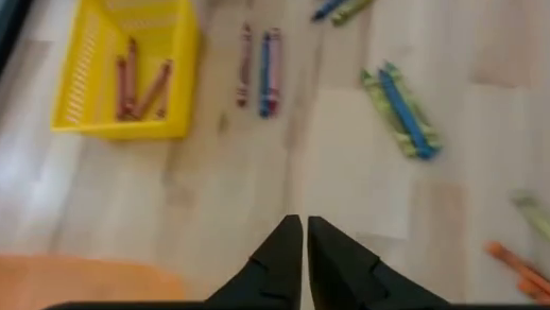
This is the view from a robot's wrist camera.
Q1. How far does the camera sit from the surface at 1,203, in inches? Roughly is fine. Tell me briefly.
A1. The surface at 1,203 appears at a camera distance of 13 in.

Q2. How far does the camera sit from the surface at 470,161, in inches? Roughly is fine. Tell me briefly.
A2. The surface at 470,161 appears at a camera distance of 11 in.

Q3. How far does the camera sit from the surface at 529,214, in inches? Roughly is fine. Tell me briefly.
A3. The surface at 529,214 appears at a camera distance of 10 in.

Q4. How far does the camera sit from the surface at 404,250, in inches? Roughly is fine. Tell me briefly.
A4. The surface at 404,250 appears at a camera distance of 10 in.

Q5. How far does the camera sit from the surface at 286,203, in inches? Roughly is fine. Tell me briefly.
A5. The surface at 286,203 appears at a camera distance of 12 in.

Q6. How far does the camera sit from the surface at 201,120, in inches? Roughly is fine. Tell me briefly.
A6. The surface at 201,120 appears at a camera distance of 13 in.

